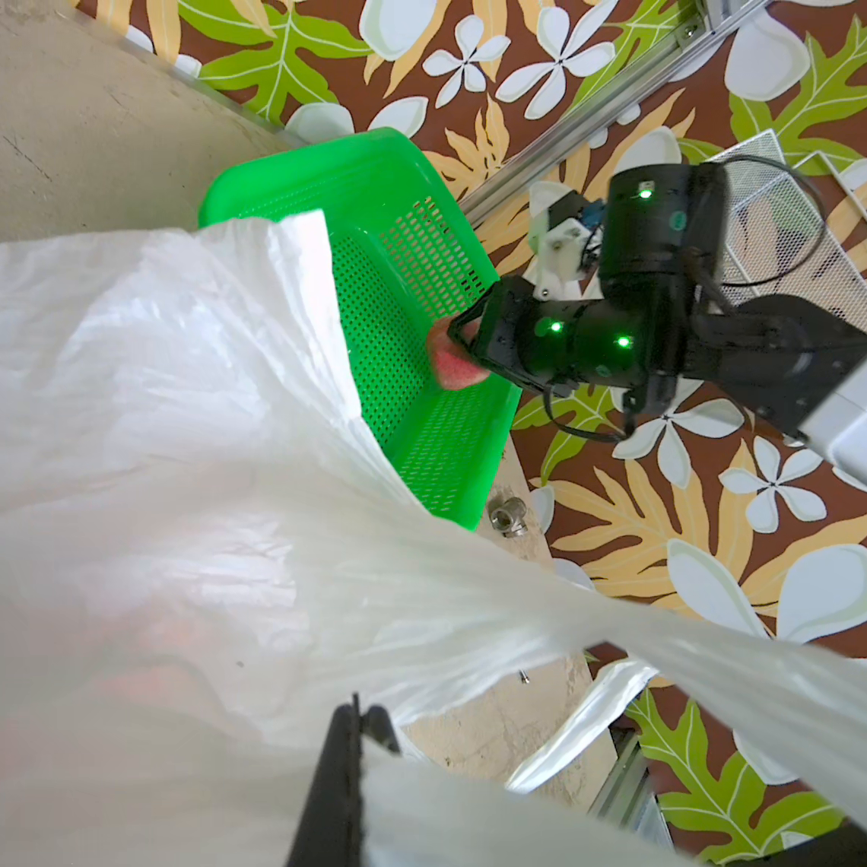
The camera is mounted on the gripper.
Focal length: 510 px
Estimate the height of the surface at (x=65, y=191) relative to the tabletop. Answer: 0.0 in
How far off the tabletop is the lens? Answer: 11.1 in
